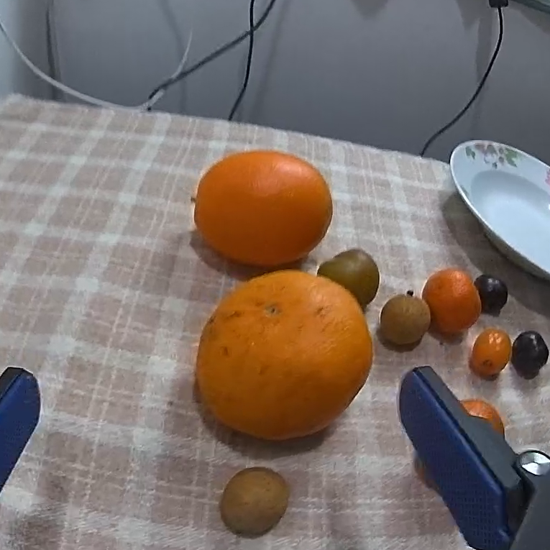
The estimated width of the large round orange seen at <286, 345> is sixty-six millimetres.
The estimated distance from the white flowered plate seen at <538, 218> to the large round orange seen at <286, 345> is three hundred eight millimetres.
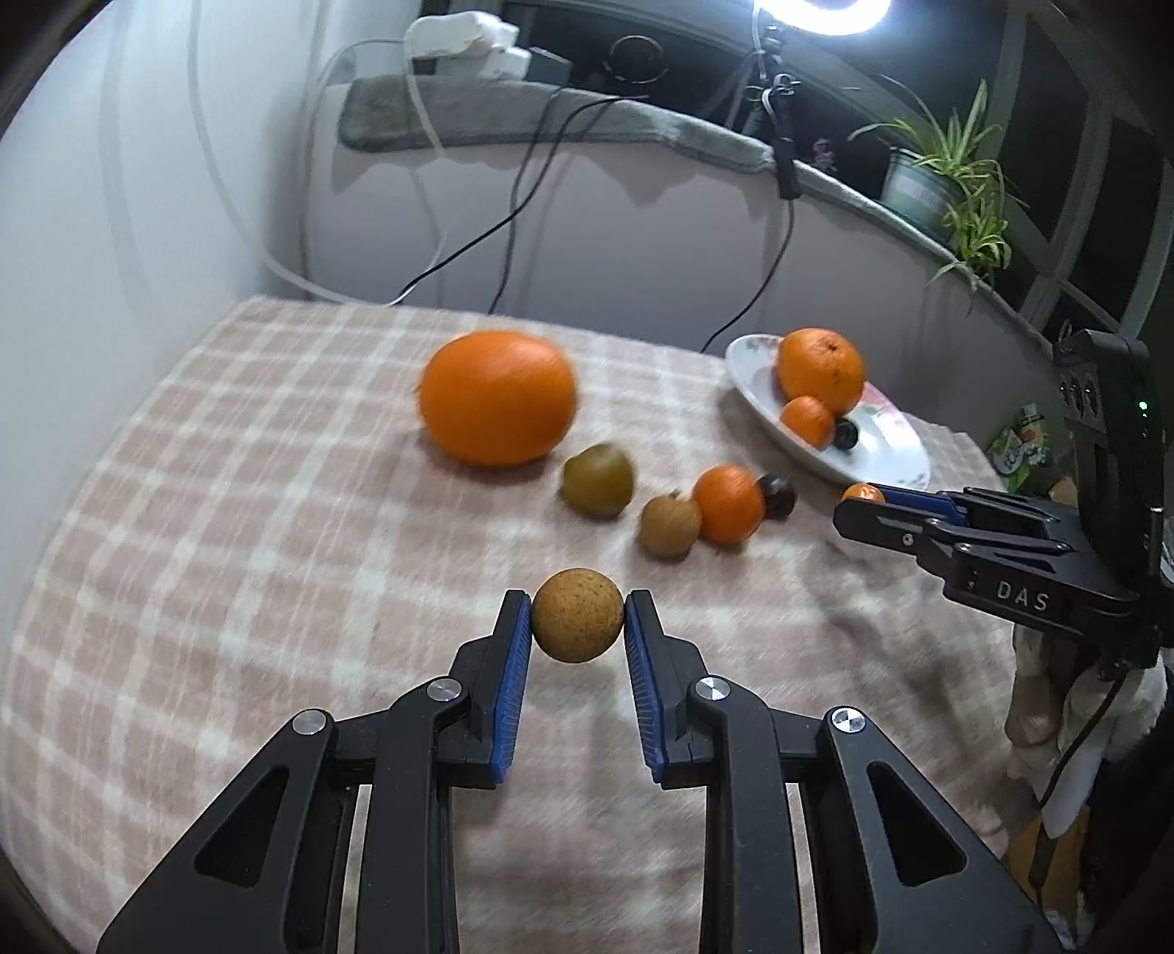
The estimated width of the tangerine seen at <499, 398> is seventy-one millimetres.
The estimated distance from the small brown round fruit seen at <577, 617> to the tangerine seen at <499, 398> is one hundred eight millimetres.
